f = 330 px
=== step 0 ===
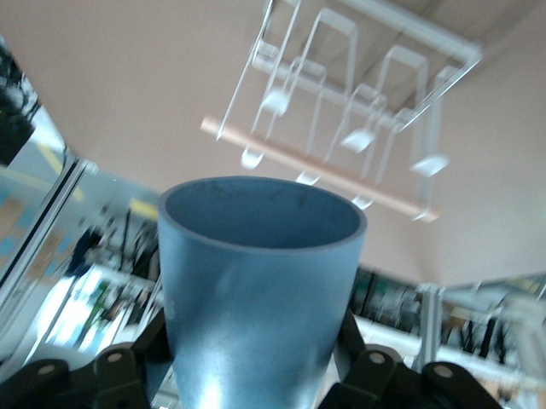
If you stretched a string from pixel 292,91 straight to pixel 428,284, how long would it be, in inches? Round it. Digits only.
34
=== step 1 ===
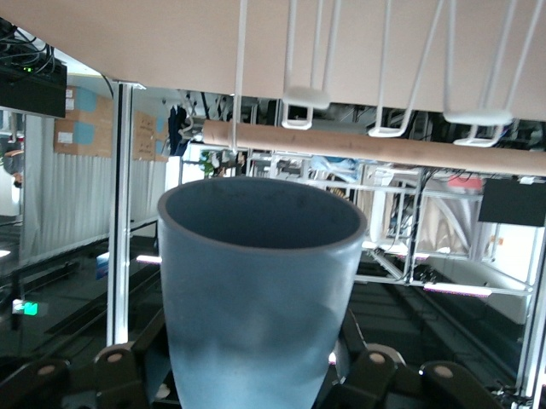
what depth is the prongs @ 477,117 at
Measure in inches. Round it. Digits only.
6
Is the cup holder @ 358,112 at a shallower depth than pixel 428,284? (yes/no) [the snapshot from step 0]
yes
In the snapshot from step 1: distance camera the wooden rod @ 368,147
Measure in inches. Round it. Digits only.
7
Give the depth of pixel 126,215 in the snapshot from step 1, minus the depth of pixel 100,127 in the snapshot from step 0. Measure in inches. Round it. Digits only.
7
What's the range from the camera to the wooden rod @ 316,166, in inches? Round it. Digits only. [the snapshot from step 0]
13
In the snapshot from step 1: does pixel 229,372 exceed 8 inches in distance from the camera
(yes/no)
no
